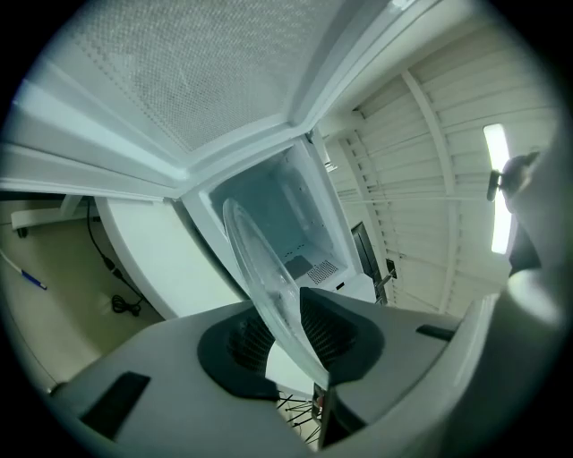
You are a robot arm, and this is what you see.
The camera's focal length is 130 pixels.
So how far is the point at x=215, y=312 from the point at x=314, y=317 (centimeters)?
I'd say 6.4 cm.
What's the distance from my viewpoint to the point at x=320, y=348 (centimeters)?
Estimated at 7.5 cm.
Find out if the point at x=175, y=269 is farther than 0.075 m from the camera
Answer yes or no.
Yes.
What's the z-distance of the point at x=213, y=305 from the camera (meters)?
0.160 m from the camera.
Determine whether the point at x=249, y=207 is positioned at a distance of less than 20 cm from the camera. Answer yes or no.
No.
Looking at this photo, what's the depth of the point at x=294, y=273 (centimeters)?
I'd estimate 38.5 cm.
